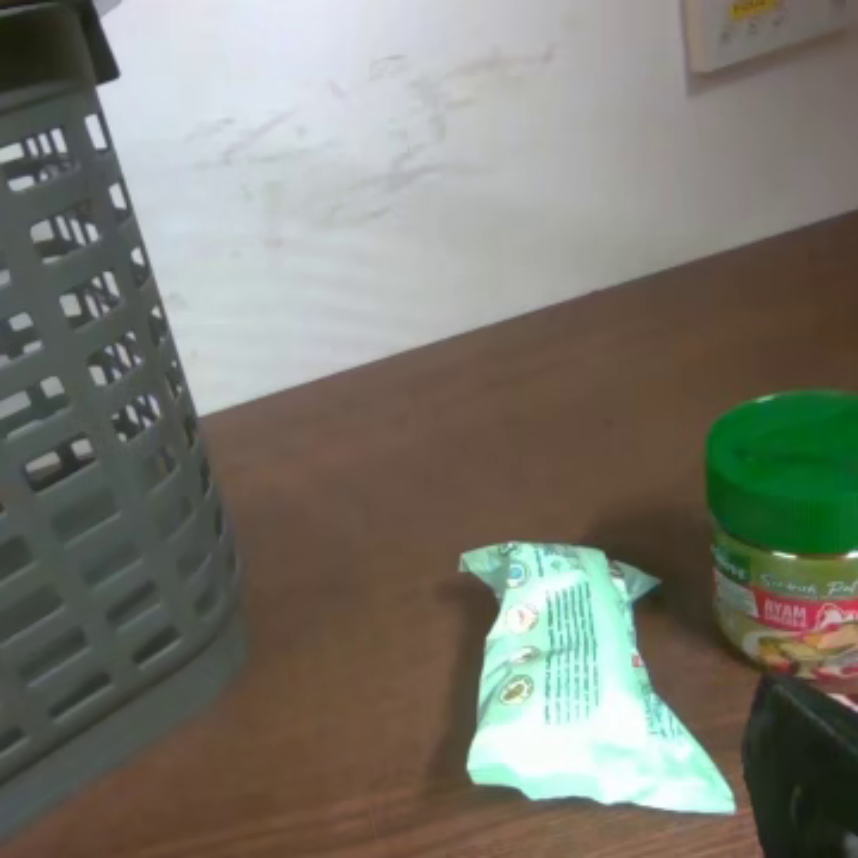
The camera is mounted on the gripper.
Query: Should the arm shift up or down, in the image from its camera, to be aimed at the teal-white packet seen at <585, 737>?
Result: Down
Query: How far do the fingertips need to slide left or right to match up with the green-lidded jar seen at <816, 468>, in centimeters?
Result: 14.6 cm right
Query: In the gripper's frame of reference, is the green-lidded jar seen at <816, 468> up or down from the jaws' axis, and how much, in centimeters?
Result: 4.4 cm down
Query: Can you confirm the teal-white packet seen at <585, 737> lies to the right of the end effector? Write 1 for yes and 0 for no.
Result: 1
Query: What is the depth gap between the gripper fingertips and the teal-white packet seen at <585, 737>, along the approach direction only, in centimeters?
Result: Roughly 10.8 cm
